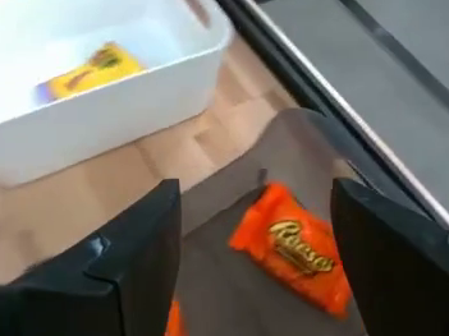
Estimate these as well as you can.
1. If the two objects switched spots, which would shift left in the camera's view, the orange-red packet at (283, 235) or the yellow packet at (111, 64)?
The orange-red packet.
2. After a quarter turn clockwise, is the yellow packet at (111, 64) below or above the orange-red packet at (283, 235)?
Above.
